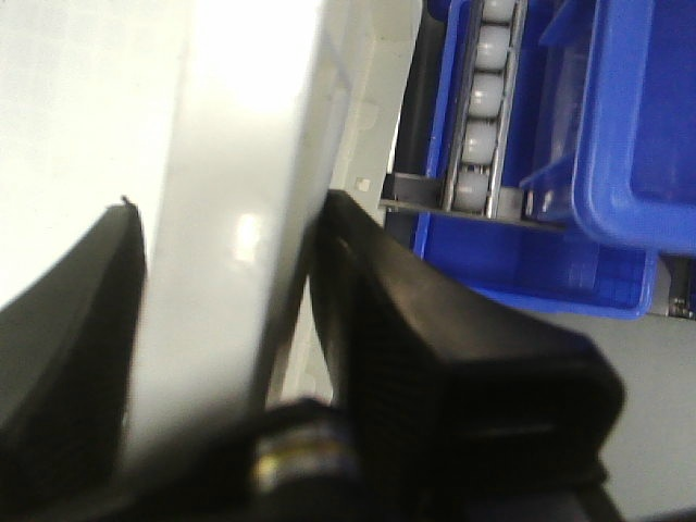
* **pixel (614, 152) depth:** 9.2 in
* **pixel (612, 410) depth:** 2.4 in
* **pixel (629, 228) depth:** 9.3 in
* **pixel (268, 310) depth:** 3.3 in
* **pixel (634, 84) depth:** 9.3 in
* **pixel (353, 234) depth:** 4.0 in
